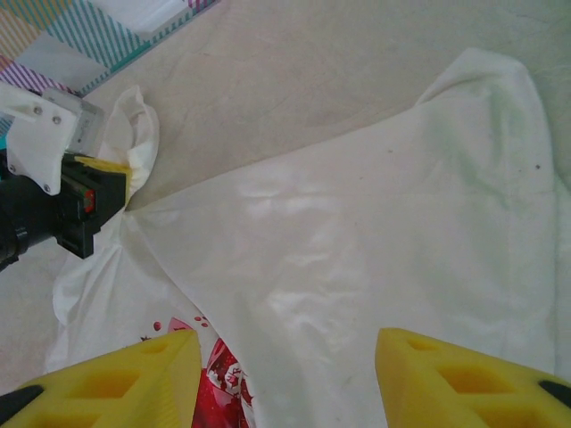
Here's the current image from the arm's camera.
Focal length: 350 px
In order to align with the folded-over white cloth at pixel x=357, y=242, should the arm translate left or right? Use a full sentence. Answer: To reach the folded-over white cloth at pixel x=357, y=242, the hand has to go right.
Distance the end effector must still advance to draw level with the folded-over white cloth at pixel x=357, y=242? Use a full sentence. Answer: In the gripper's forward direction, the gap from the tips to the folded-over white cloth at pixel x=357, y=242 measures 5.7 in.
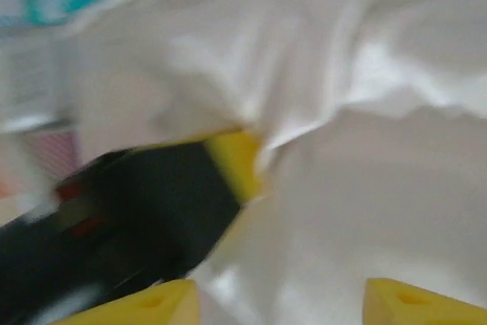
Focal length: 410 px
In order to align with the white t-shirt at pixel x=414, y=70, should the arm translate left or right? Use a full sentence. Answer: To reach the white t-shirt at pixel x=414, y=70, the hand has to go right.
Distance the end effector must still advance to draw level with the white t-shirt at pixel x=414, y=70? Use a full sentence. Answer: In the gripper's forward direction, the gap from the tips to the white t-shirt at pixel x=414, y=70 measures 3.3 in.
